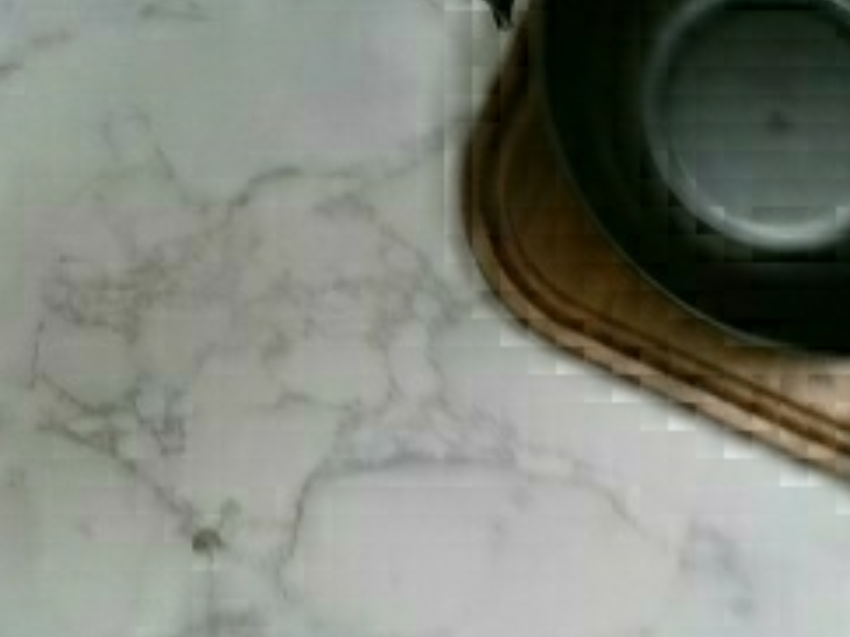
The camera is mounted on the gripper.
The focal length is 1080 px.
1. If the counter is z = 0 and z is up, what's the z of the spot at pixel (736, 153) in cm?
1.6 centimeters.
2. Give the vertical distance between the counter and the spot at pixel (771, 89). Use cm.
1.6 centimeters.
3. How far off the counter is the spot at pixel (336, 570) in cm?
0.0 centimeters.
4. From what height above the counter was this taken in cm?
37.0 centimeters.
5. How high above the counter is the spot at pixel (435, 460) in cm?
0.0 centimeters.
